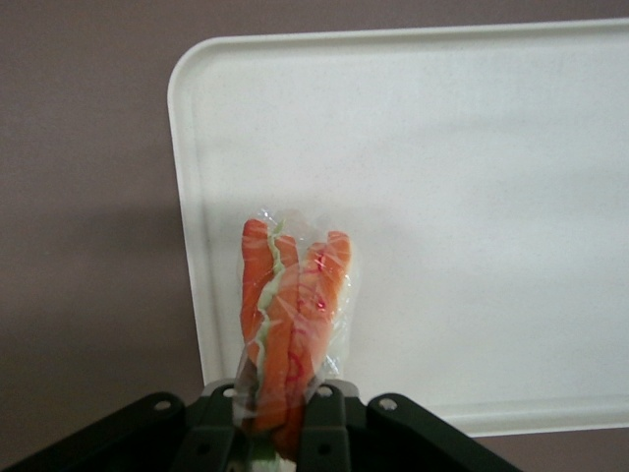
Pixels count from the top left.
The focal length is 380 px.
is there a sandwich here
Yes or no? yes
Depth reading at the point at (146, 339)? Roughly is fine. ~10 in
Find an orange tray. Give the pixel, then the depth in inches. no orange tray in this image
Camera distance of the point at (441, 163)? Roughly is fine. ~9 in
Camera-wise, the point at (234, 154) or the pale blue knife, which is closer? not in view
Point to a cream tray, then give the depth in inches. (471, 197), 10 in
